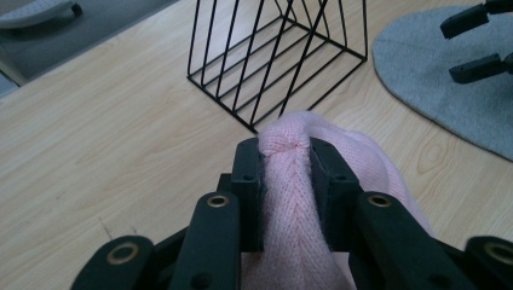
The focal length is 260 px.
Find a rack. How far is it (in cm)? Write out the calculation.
Position in the image: (257, 69)
Edge pixels: (188, 66), (359, 66)
Span in pixels = 359 - 188 = 171 px
Actual span ≈ 23.7 cm
Depth = focal length · actual span / span in pixels = 260 · 23.7 / 171 = 36.0 cm
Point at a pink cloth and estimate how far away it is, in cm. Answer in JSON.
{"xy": [297, 264], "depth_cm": 7.8}
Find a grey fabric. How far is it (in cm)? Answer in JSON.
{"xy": [415, 56], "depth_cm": 35.0}
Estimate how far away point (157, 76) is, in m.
0.366
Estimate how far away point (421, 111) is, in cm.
30.2
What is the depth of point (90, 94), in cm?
35.5
